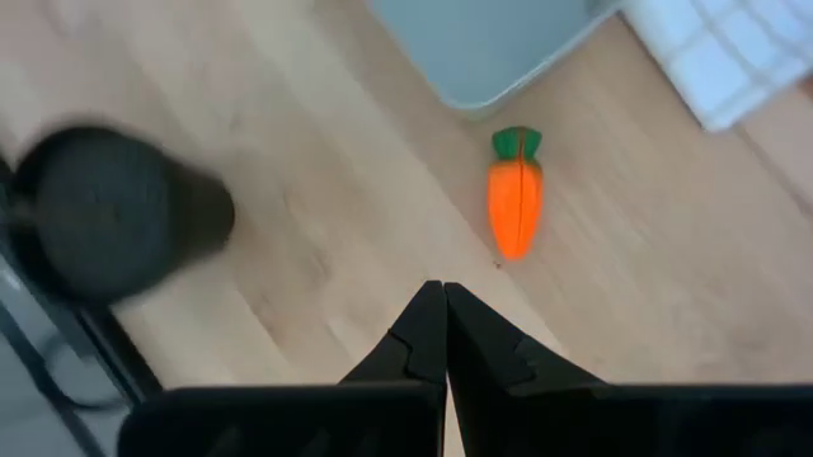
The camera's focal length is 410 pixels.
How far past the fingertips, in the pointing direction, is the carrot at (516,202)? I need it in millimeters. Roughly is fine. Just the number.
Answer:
170
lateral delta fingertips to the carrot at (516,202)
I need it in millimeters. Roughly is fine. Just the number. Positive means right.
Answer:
61
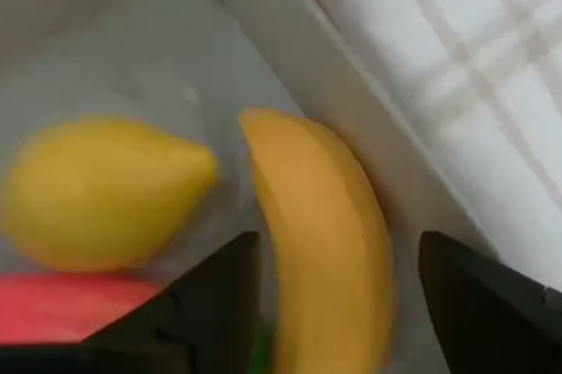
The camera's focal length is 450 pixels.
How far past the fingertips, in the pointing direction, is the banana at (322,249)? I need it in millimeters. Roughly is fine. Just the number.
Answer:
5
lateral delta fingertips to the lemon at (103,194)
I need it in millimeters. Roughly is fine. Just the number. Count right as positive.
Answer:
-59
